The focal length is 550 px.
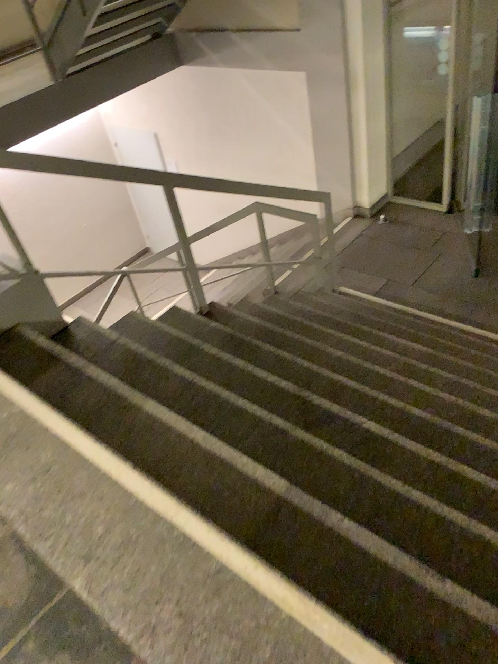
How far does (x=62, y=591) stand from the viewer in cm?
136

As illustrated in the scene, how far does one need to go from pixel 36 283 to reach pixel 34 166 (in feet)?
1.79

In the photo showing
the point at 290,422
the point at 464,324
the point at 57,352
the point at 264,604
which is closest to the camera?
the point at 264,604

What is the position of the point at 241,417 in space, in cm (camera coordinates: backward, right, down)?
(-214, -3, 36)

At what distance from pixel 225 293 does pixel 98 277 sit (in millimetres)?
1563

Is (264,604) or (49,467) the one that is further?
(49,467)

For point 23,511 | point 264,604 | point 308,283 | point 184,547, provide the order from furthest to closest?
point 308,283 > point 23,511 > point 184,547 > point 264,604

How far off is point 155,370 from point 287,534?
109 centimetres

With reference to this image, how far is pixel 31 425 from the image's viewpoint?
6.00ft

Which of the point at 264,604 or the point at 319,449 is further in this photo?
the point at 319,449

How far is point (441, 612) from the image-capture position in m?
1.32

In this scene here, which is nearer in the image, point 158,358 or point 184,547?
point 184,547

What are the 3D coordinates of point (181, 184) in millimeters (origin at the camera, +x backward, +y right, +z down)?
(-2898, -349, -741)

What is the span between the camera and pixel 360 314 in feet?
12.7

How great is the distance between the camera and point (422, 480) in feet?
6.29

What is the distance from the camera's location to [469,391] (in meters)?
2.74

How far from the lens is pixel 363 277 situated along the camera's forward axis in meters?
4.98

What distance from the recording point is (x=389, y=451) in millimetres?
2080

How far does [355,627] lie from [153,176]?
7.41 ft

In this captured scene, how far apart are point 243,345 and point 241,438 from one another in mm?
929

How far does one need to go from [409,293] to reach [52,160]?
325cm

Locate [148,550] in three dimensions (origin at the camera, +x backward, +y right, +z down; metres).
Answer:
(-1.40, -0.25, 0.57)

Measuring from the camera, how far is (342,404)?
239 cm
